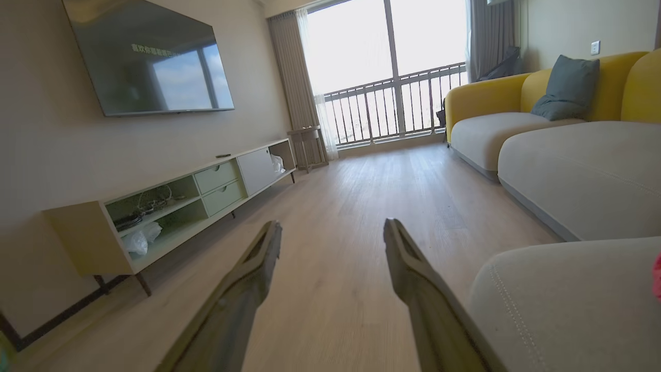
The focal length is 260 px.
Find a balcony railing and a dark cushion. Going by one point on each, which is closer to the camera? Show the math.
Balcony railing: pixel (363, 114), depth ≈ 347.3 cm
Dark cushion: pixel (565, 101), depth ≈ 132.7 cm
Compare the depths: 132.7 < 347.3
Closer to the camera: dark cushion
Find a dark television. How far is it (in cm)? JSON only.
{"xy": [147, 47], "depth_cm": 153.0}
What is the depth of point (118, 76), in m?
1.342
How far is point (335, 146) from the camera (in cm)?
351.4
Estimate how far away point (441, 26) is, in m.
2.952
